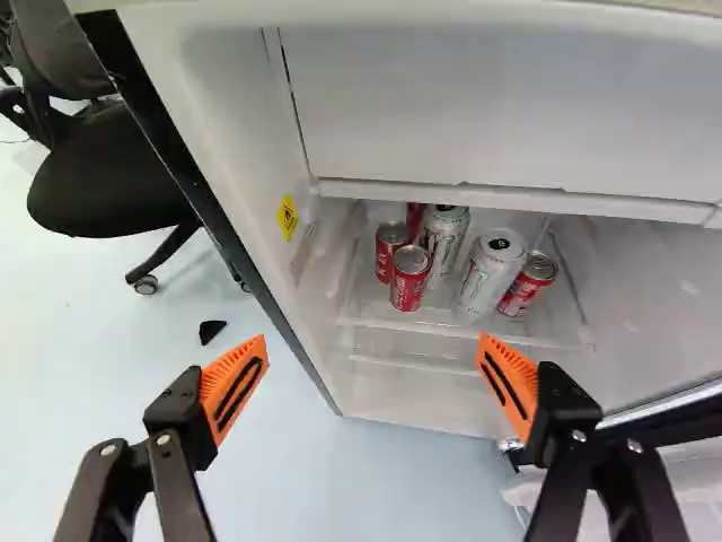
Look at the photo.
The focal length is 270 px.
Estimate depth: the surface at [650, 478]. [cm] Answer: Around 8.7 cm.
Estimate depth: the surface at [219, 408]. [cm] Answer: Around 12.7 cm.
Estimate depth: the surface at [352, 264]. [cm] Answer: Around 49.9 cm.
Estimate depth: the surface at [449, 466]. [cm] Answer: Around 64.5 cm.
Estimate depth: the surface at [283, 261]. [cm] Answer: Around 22.4 cm.
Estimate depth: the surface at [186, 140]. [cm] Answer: Around 13.1 cm.
